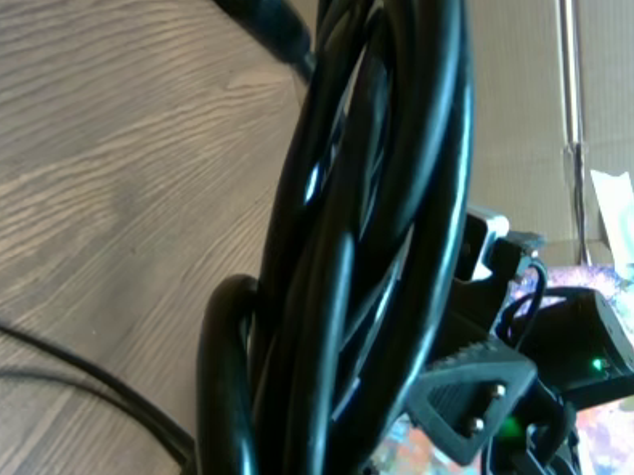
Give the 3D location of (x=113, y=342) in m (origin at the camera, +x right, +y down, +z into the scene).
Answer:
(-0.180, 0.093, 0.448)

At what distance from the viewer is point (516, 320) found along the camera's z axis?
362 mm

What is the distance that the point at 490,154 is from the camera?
899mm

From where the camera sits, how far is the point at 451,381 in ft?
0.849

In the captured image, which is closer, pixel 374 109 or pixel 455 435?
pixel 374 109

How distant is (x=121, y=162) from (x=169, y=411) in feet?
0.823

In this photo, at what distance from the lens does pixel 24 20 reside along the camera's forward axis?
38.8 centimetres

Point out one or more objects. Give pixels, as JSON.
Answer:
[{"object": "cables", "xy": [361, 190]}]

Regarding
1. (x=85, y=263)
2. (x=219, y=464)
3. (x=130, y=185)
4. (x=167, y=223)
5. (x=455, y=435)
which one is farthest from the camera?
(x=167, y=223)

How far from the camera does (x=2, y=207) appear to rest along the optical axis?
0.356 meters

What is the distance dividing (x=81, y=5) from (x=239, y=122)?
29.1cm

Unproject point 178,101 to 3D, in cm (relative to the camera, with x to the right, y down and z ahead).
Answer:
(-15.6, -15.3, 58.0)

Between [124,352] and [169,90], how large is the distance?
28.5 cm

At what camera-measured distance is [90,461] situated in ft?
1.355

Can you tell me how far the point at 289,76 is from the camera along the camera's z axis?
0.903m

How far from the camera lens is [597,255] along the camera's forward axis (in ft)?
3.054

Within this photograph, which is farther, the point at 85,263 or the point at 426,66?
the point at 85,263

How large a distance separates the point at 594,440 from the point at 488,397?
1.035m
